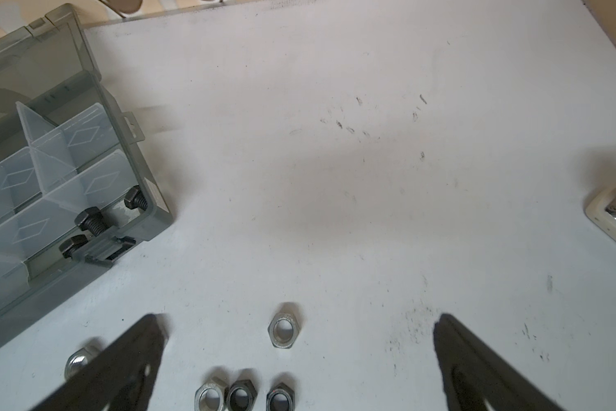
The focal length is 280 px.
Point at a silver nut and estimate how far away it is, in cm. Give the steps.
Pixel: (210, 395)
Edge pixels: (194, 399), (225, 401)
Size in the image = sqrt((225 - 194)^2 + (401 - 399)^2) = 31 px
True size: about 2.4 cm
Depth = focal length * true size / size in the image = 280 * 2.4 / 31 = 21.7 cm
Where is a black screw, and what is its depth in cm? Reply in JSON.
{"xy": [89, 221], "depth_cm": 27.7}
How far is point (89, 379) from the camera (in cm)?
6.8
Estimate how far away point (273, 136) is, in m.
0.318
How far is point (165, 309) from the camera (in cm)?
25.7
